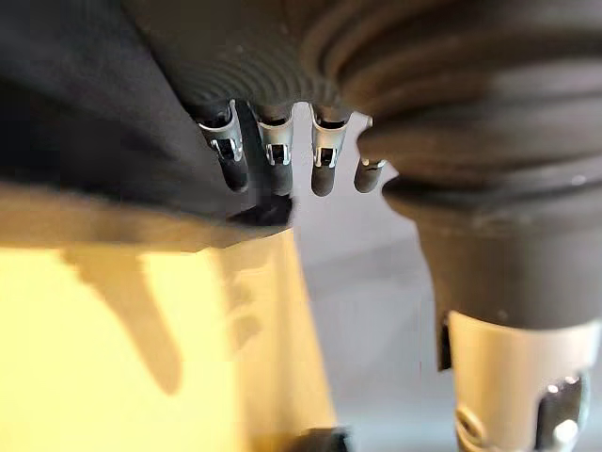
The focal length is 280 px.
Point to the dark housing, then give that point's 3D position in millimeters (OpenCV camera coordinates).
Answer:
[84, 122], at (-89, -46, 114)

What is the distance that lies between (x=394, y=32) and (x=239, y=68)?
4.6 centimetres

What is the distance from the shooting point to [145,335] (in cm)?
11.6

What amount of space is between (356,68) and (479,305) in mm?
55

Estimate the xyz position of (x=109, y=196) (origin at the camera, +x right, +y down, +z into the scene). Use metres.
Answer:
(-0.075, -0.015, 0.109)

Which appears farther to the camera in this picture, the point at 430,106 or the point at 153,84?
the point at 153,84

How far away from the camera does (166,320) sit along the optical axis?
128 mm

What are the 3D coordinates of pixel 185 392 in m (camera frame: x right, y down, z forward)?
(-0.055, 0.071, 0.130)

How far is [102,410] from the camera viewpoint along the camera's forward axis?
0.09m

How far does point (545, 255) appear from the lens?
0.156 ft

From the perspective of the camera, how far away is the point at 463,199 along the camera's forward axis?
0.05m

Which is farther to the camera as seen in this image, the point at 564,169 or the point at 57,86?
the point at 57,86

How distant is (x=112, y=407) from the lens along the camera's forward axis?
97mm

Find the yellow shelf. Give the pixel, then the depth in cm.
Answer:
(93, 358), 9.4 cm

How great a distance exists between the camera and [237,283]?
197mm

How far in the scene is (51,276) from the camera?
0.09 meters

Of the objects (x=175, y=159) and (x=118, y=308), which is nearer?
(x=118, y=308)

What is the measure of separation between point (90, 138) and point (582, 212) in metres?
0.15
